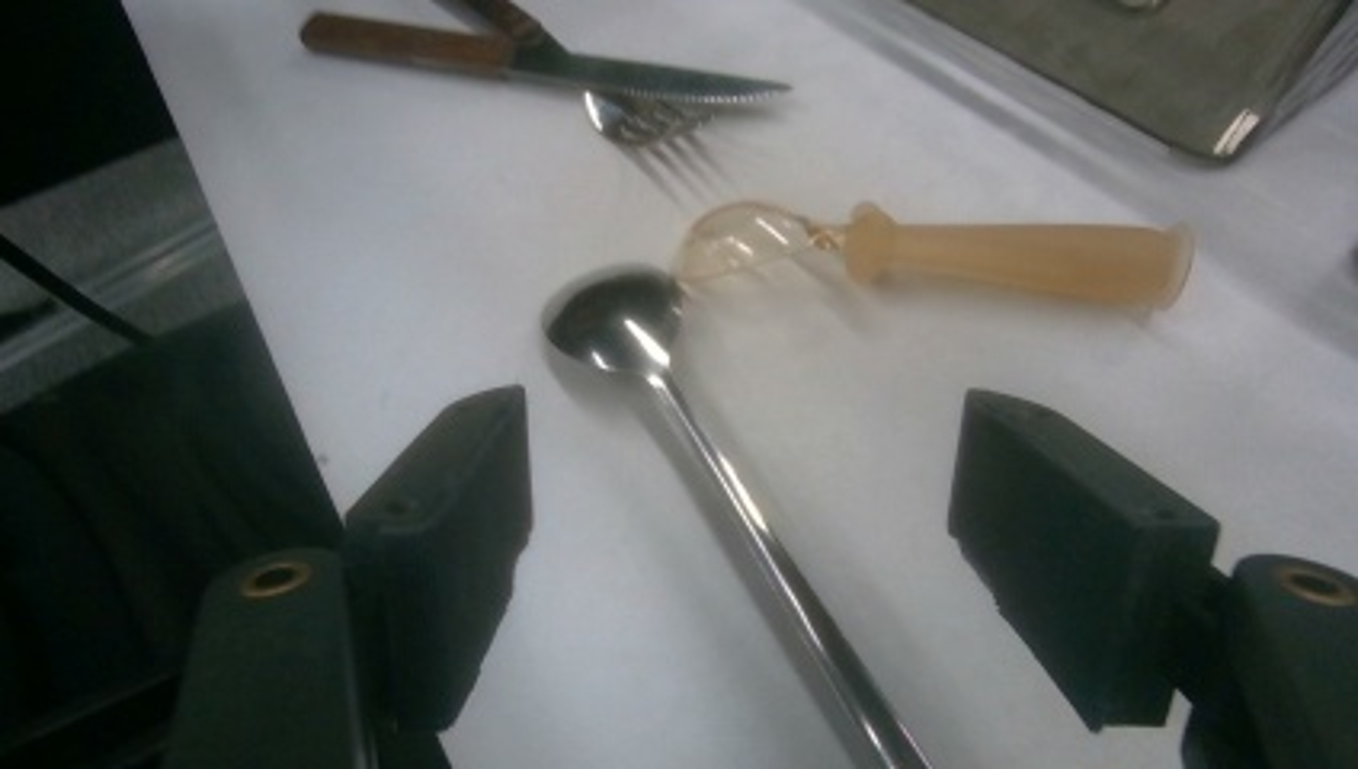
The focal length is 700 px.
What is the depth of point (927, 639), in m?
0.144
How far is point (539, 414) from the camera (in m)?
0.184
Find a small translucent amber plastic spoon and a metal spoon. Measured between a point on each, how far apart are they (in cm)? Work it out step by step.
Small translucent amber plastic spoon: at (1096, 264), depth ≈ 16.8 cm
Metal spoon: at (610, 322), depth ≈ 18.0 cm
Difference across the image ≈ 12.0 cm
Depth difference = 18.0 - 16.8 = 1.2 cm
Total distance = sqrt(difference across the image^2 + depth difference^2) = sqrt(12.0^2 + 1.2^2) = 12.1 cm
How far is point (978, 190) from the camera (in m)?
0.203
